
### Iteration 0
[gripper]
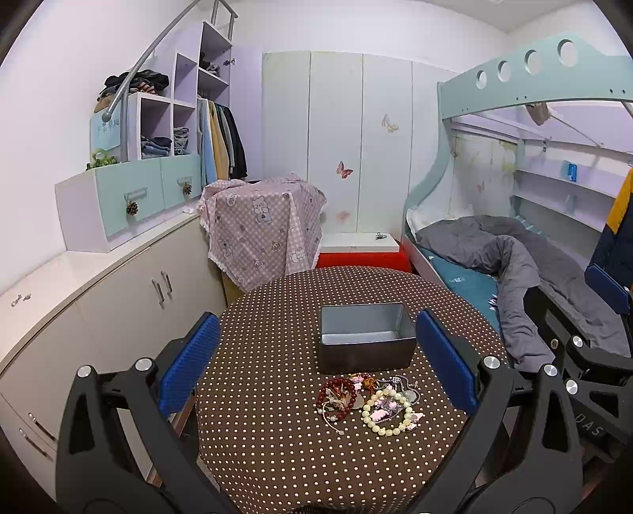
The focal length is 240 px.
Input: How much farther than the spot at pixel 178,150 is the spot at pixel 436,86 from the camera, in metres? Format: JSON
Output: {"value_m": 0.425}
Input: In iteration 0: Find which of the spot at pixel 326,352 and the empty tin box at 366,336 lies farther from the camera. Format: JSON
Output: {"value": "empty tin box at 366,336"}
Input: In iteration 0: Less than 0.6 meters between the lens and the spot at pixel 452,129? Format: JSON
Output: {"value": false}

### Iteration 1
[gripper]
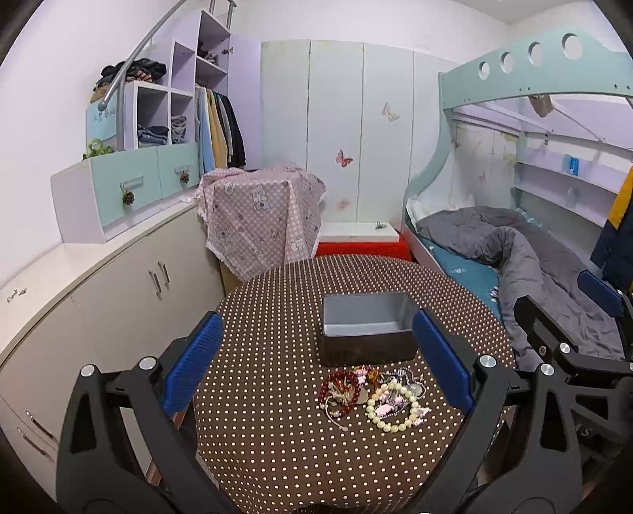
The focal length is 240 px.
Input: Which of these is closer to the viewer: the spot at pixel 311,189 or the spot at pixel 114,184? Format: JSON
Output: {"value": "spot at pixel 114,184"}
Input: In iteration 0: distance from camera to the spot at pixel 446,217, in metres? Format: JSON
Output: {"value_m": 1.796}

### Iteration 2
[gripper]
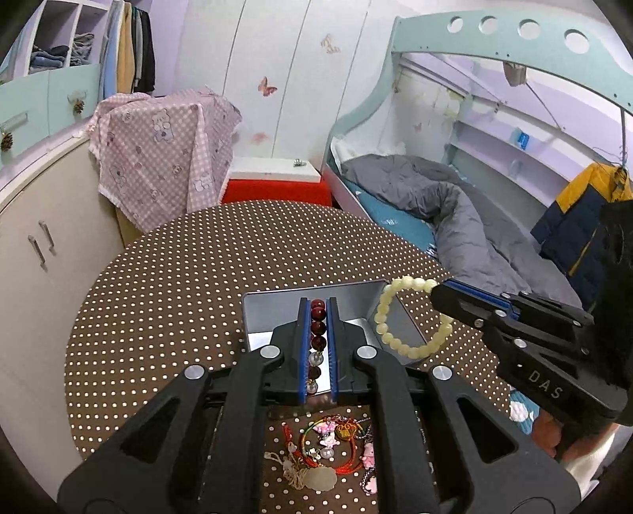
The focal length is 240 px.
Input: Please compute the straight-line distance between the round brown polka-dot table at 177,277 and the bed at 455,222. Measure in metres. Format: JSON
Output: {"value_m": 0.958}
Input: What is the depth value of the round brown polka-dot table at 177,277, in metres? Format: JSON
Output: {"value_m": 0.260}
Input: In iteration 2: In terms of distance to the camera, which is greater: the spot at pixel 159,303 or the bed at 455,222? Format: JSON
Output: {"value": "bed at 455,222"}
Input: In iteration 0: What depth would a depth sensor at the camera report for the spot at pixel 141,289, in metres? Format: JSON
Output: {"value_m": 0.656}

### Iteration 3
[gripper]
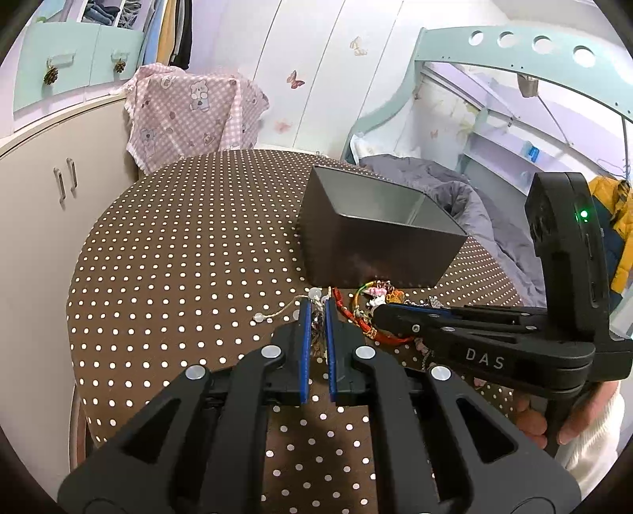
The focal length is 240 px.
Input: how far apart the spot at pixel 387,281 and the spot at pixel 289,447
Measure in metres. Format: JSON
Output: {"value_m": 0.152}
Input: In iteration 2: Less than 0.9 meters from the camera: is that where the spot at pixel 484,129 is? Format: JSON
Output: {"value": false}
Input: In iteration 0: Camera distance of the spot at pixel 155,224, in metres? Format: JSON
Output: {"value_m": 0.860}
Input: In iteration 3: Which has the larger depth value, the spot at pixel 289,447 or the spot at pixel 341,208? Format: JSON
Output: {"value": "spot at pixel 341,208"}
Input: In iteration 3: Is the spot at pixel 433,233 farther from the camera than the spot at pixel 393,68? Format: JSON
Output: {"value": false}
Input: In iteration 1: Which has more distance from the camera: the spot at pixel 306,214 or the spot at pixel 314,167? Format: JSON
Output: {"value": "spot at pixel 314,167"}
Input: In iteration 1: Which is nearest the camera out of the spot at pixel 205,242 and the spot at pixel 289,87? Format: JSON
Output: {"value": "spot at pixel 205,242"}
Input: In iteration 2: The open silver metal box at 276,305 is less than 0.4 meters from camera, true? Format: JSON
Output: {"value": true}
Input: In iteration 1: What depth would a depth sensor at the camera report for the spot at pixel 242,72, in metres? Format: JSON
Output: {"value_m": 1.359}
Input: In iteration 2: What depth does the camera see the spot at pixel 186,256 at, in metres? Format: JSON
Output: {"value_m": 0.291}
